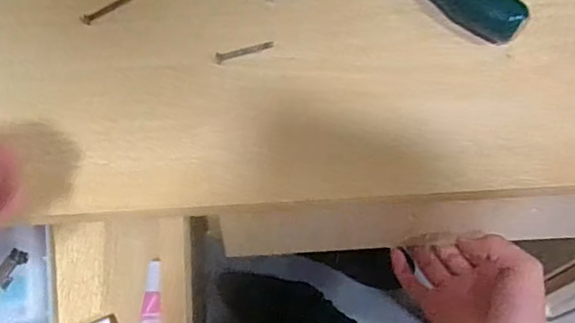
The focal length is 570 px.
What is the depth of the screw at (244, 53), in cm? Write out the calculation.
Endpoints: (214, 59), (274, 46)
Real size ≈ 4.1 cm
Apparent size = √((274 - 214)² + (59 - 46)²) = 61 px
Distance = focal length × real size / apparent size = 570 × 4.1 / 61 = 38.3 cm
